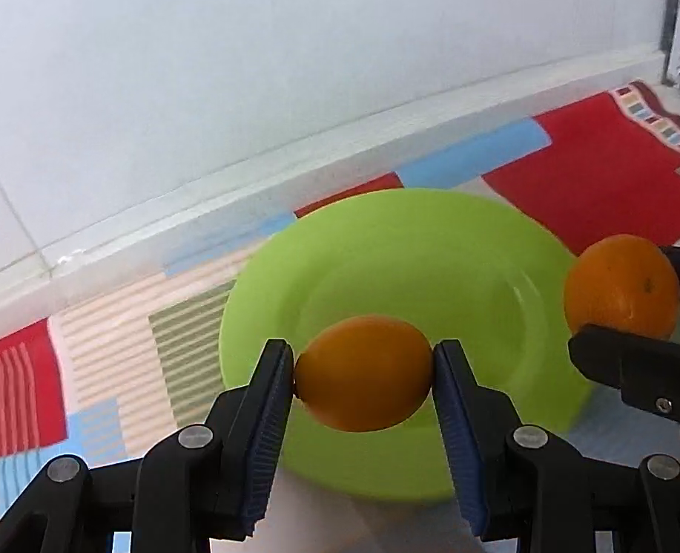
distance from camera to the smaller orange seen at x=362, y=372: 0.108 m.
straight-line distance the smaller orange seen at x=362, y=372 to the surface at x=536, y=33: 0.384 m.
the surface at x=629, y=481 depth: 0.065 m.
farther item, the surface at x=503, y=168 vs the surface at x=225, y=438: The surface at x=503, y=168.
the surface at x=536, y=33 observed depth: 0.347 m.
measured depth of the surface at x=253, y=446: 0.084 m.
